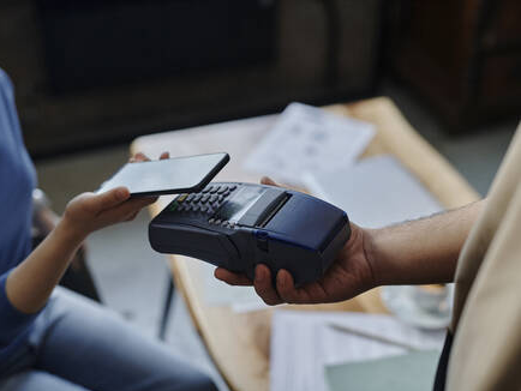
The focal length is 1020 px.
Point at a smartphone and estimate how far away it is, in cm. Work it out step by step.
Pixel: (167, 175)
Endpoints: (99, 188), (227, 162)
Size in pixels = sqrt((227 - 99)^2 + (188 - 162)^2) = 131 px
Physical size ≈ 12.8 cm
Depth = focal length * physical size / size in pixels = 1020 * 12.8 / 131 = 99.7 cm
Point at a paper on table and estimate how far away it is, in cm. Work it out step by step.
Pixel: (375, 192)
Endpoints: (304, 180), (439, 204)
Size in pixels = sqrt((439 - 304)^2 + (204 - 180)^2) = 137 px
Physical size ≈ 18.0 cm
Depth = focal length * physical size / size in pixels = 1020 * 18.0 / 137 = 134.0 cm
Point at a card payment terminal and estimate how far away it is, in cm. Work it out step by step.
Pixel: (252, 228)
Endpoints: (151, 221), (348, 238)
Size in pixels = sqrt((348 - 151)^2 + (238 - 221)^2) = 198 px
Physical size ≈ 19.0 cm
Depth = focal length * physical size / size in pixels = 1020 * 19.0 / 198 = 97.9 cm
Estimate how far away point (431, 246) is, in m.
1.030
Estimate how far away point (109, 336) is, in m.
1.242
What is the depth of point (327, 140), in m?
1.462
